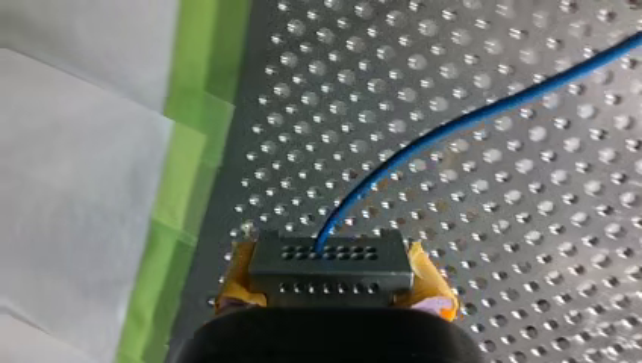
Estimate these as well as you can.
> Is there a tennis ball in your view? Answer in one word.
No
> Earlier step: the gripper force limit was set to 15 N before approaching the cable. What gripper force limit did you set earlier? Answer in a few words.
15 N
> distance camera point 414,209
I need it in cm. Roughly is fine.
30 cm
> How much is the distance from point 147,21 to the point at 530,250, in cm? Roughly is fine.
30 cm
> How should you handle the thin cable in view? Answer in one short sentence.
Grip it gently and avoid kinking it or pulling it hard.
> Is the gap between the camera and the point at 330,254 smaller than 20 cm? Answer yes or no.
yes
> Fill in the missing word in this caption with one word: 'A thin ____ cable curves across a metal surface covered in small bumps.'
Blue
